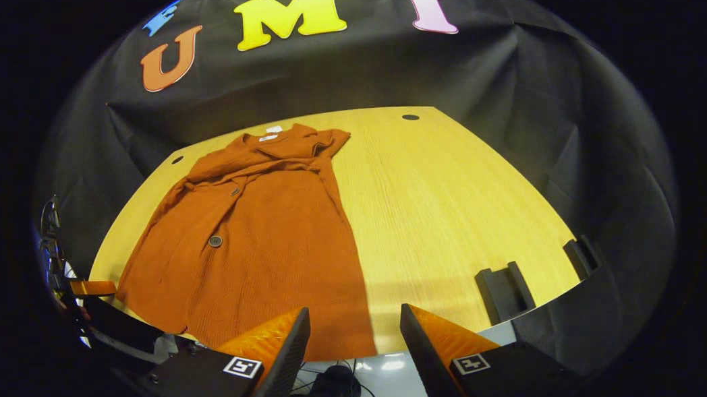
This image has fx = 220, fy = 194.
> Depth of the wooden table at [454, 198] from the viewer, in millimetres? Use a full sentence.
Seen from the camera, the wooden table at [454, 198] lies at a depth of 310 mm.
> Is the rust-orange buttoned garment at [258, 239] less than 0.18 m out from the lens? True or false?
false
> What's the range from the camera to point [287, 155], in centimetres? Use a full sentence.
From the viewpoint of this photo, point [287, 155] is 41.7 cm away.
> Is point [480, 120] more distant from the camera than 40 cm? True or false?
true
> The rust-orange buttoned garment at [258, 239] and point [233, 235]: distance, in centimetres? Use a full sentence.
distance from the rust-orange buttoned garment at [258, 239] to point [233, 235] is roughly 4.8 cm
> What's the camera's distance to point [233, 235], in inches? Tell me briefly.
Point [233, 235] sits 11.0 in from the camera.
